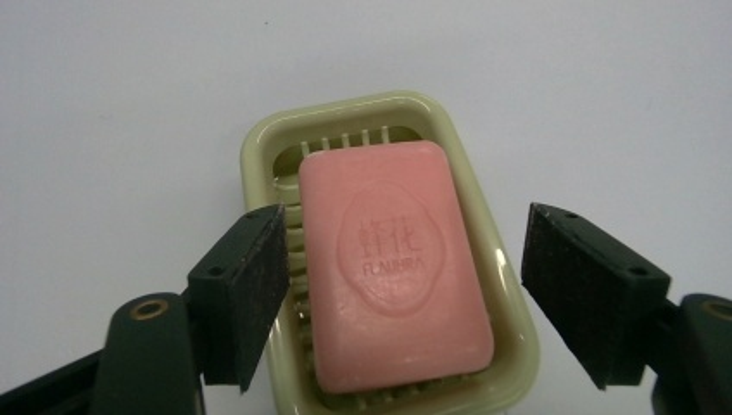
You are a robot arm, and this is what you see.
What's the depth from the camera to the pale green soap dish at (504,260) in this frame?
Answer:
0.130 meters
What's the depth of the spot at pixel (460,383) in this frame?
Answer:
0.118 meters
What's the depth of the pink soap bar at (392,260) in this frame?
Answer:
0.114 meters
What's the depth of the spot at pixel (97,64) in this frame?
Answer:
0.200 meters
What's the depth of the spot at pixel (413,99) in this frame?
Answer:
0.155 meters
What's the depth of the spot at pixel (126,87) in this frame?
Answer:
0.195 meters
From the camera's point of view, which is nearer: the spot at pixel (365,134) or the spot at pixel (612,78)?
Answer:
the spot at pixel (365,134)
